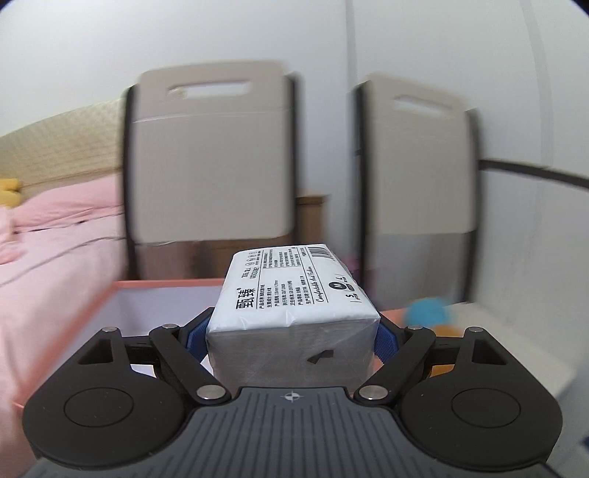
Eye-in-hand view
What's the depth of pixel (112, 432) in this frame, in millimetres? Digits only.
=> 40
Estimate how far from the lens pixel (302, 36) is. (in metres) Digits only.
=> 1.120
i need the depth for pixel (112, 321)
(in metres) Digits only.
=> 0.390
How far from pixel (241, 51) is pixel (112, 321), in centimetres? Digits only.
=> 130.2
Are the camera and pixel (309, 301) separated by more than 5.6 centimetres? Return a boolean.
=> True
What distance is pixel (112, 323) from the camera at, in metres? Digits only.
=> 0.391
